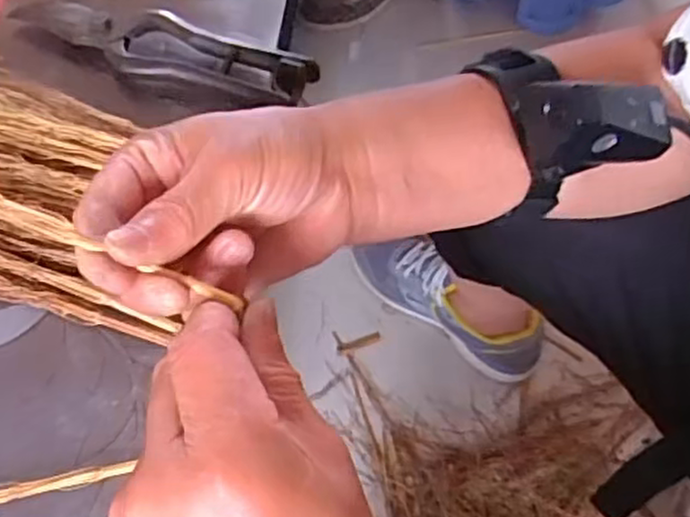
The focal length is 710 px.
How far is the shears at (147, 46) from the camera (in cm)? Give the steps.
Opposite edges: (20, 26), (318, 74)
Real span across the line of sight ~ 17.9 cm
Apparent span = sqrt((318 - 20)**2 + (74 - 26)**2) = 302 px
Distance from the camera = focal length * real span / apparent span = 710 * 17.9 / 302 = 42.1 cm
